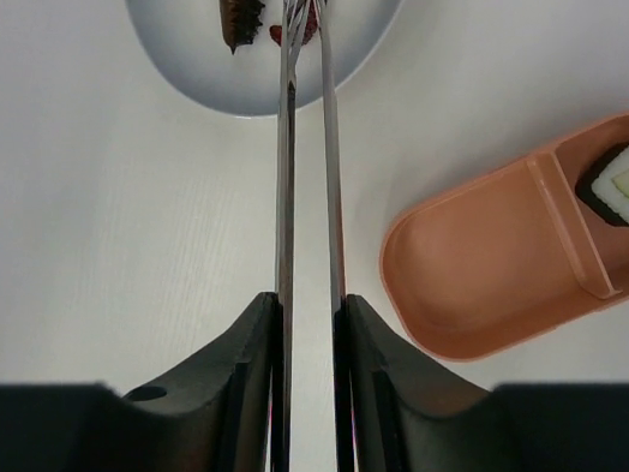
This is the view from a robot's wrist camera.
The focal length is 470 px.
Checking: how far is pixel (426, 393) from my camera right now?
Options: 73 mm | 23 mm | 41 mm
73 mm
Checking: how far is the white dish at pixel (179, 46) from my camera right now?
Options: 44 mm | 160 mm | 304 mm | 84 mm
304 mm
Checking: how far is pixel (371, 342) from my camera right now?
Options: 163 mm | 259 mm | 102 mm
102 mm
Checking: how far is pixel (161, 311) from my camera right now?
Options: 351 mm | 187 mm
351 mm
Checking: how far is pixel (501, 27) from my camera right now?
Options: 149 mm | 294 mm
294 mm
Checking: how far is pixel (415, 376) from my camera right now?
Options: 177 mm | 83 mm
83 mm
